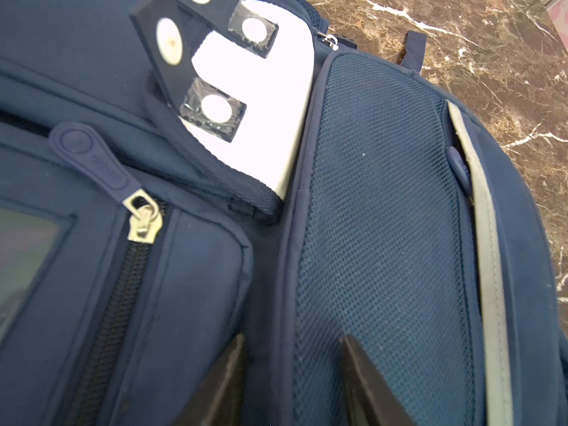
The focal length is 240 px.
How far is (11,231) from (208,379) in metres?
0.081

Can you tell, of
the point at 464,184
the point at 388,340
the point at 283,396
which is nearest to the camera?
the point at 283,396

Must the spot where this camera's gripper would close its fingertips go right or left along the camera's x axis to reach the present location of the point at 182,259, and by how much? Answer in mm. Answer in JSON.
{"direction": "left", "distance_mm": 43}

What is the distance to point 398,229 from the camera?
11.2cm

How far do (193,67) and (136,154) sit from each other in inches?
1.68

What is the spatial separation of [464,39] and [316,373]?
0.418 metres

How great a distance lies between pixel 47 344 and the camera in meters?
0.079

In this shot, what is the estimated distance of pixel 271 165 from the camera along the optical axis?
0.347 ft

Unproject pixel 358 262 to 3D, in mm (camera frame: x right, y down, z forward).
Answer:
(32, 20, 101)

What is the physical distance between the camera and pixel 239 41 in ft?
0.395

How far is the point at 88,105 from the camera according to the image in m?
0.096

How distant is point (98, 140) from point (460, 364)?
169 millimetres

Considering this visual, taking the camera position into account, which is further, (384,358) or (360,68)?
(360,68)

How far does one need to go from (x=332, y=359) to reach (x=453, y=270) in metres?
0.077

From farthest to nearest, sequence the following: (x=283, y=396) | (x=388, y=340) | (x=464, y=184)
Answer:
1. (x=464, y=184)
2. (x=388, y=340)
3. (x=283, y=396)

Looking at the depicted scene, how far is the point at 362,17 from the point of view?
10.39 inches

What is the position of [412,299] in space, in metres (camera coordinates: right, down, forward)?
(0.057, 0.036, 0.103)

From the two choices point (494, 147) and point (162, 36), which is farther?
point (494, 147)

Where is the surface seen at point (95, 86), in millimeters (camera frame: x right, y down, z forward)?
(-75, -48, 99)

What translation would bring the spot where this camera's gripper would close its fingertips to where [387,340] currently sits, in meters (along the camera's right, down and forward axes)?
(0.039, -0.002, 0.000)

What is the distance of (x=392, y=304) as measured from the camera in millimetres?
100

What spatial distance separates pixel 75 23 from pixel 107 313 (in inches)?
4.44

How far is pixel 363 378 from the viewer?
2.75 inches

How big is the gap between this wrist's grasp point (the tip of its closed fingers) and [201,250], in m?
0.051

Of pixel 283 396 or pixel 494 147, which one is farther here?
pixel 494 147

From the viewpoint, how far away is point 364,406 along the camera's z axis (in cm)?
6.7

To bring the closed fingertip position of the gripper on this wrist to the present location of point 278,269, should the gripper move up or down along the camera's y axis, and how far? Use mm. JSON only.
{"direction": "up", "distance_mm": 30}
